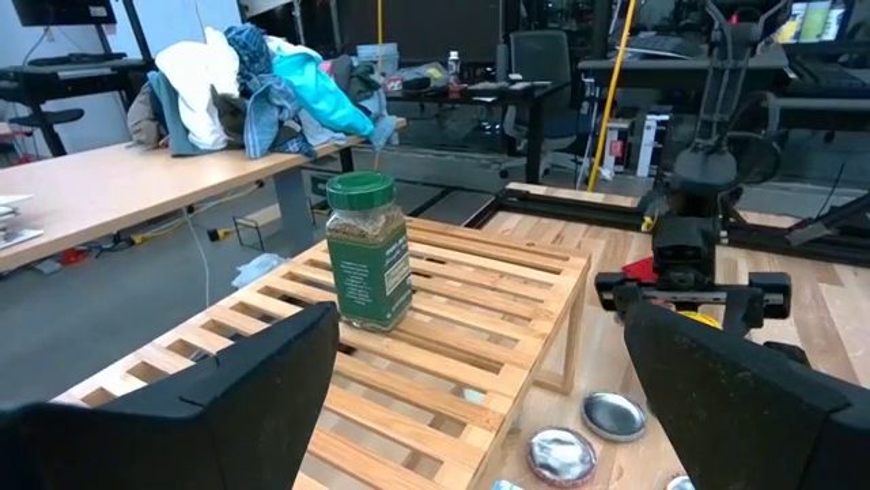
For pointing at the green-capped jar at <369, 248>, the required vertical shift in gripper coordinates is down.
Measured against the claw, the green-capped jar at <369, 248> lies left.
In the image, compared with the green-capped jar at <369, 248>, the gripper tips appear lower.
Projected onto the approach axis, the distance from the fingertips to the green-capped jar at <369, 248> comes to 17.2 centimeters.
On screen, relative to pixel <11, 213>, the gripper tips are lower.
